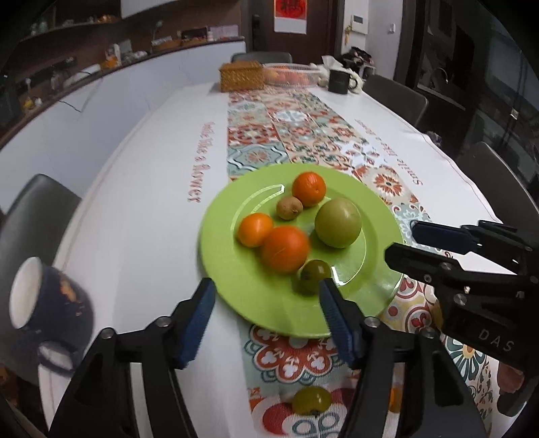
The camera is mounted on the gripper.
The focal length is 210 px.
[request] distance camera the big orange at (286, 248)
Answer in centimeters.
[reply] 17
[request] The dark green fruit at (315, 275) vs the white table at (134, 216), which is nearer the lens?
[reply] dark green fruit
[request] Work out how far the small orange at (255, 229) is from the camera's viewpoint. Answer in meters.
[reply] 0.19
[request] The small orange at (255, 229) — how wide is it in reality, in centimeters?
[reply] 4
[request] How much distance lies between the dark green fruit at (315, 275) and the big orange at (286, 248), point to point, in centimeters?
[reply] 3
